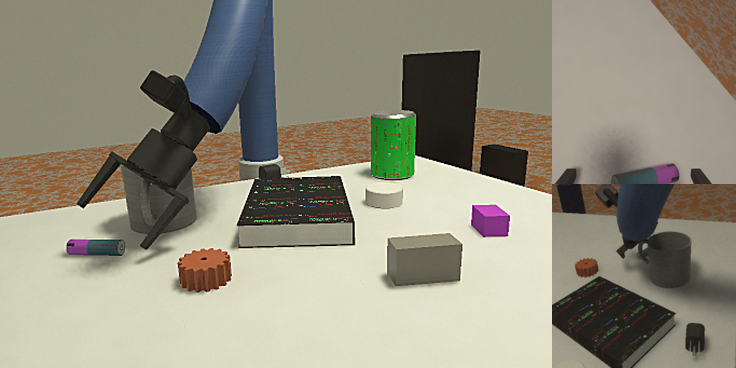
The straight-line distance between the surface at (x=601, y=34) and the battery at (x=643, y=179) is one hundred eighty-seven millimetres.
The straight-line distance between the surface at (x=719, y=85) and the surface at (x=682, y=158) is one hundred seventy-three millimetres.
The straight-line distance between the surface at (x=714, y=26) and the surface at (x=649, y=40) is two thousand ten millimetres.
